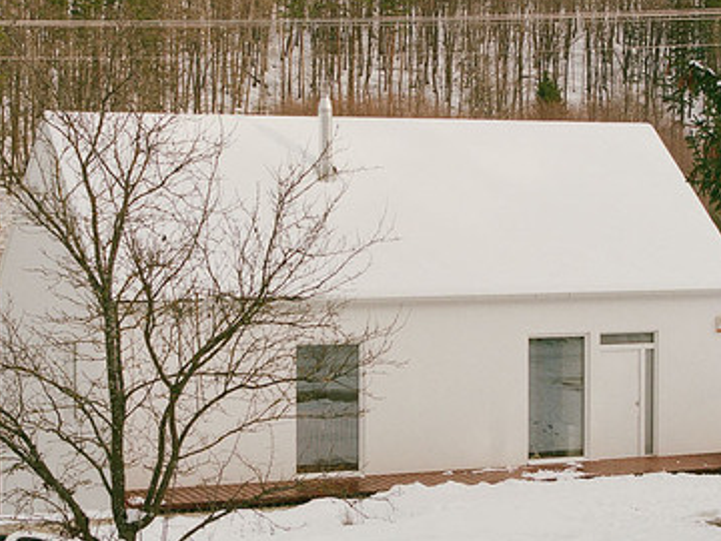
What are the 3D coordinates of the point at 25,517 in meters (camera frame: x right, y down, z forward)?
(-4.63, 3.44, 17.27)

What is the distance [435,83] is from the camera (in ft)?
170

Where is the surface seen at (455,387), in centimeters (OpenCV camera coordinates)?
(136, 167, 1728)

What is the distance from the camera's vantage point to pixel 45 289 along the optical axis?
18.1 m

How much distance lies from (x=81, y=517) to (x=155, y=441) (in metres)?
6.73

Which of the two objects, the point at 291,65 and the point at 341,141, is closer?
the point at 341,141

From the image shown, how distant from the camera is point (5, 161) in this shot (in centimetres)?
965

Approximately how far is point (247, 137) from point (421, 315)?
4.28 m

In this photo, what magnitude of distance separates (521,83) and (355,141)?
33.2 m

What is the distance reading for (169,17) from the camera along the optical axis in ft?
164

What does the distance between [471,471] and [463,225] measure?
3750 millimetres

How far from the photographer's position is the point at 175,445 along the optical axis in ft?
27.6

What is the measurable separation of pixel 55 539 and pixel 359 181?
6.84m

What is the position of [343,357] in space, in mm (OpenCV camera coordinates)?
(-214, 1179, 16513)

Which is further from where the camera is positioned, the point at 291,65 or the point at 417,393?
the point at 291,65

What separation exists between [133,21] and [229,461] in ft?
108

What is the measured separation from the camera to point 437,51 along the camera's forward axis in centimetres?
5261

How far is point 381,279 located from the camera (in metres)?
17.2

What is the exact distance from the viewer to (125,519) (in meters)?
8.56

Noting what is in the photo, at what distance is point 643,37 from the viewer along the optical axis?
52281 mm
